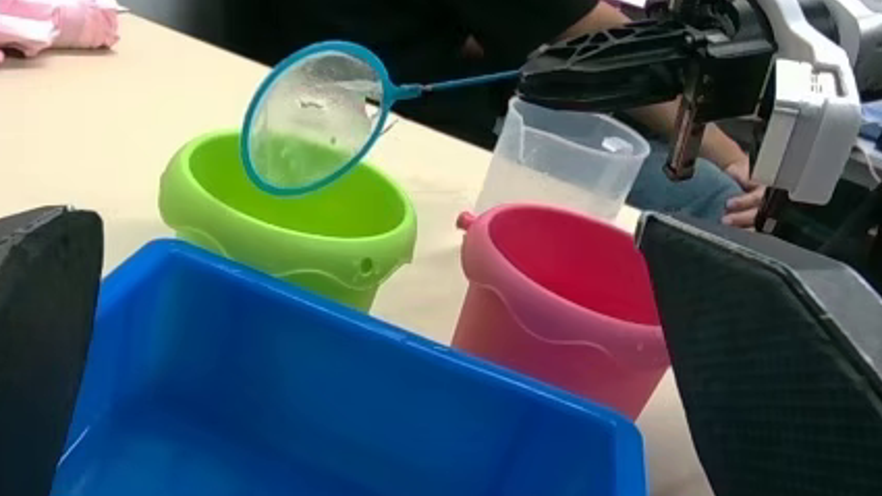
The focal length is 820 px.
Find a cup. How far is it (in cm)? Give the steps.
Location: (335, 241)
Opposite edges: (171, 160), (411, 256)
Size in pixels = √((411 - 171)² + (256 - 160)²) = 258 px
Actual size ≈ 11.4 cm
Depth = focal length × actual size / size in pixels = 820 × 11.4 / 258 = 36.2 cm
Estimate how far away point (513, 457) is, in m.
0.30
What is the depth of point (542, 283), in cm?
39.7
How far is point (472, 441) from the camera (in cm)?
30.6
